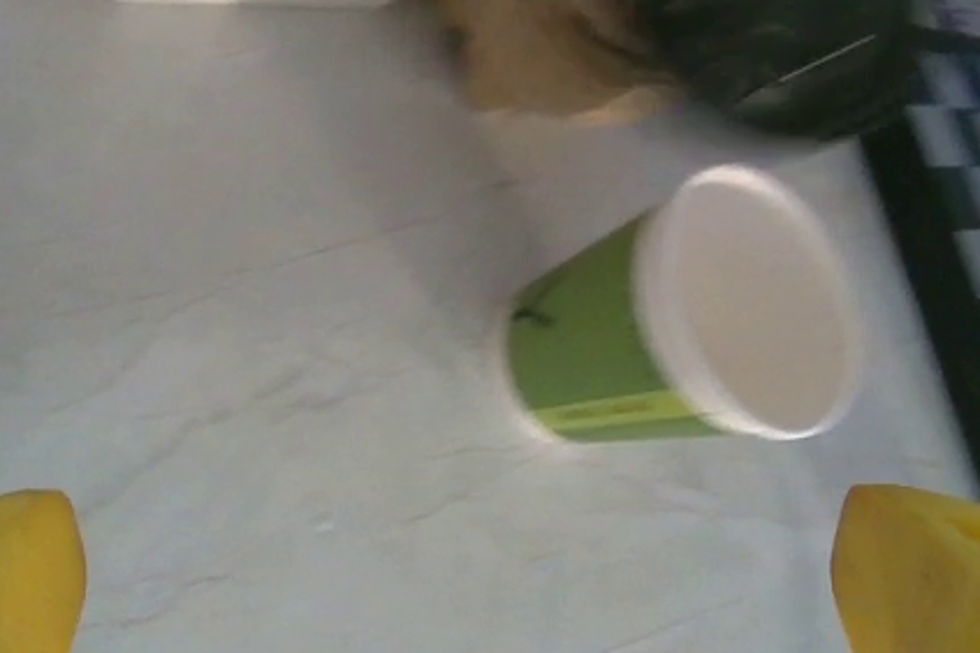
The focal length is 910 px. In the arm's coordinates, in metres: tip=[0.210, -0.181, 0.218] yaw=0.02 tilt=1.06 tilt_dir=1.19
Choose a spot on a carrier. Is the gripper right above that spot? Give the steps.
Carrier: pixel (540, 5)
Going straight down, the gripper lands at: (28, 614)
Gap right in the picture ≈ 0.114 m
Gap up in the picture ≈ 0.192 m
Picture right, in the arm's axes = (cos(yaw), sin(yaw)) = (cos(0.02), sin(0.02)) = (1.000, 0.020)
Picture up, in the arm's axes = (-sin(yaw), cos(yaw)) = (-0.020, 1.000)
Move = gap right * picture right + gap up * picture up = 0.114 * (1.000, 0.020) + 0.192 * (-0.020, 1.000) = (0.110, 0.194) m
Goal = tip + move = (0.210, -0.181) + (0.110, 0.194) = (0.320, 0.013) m
Length of the move = sqrt(0.110^2 + 0.194^2) = 0.223 m
Lined up (within 0.02 m)? 0.223 >= 0.02, so no
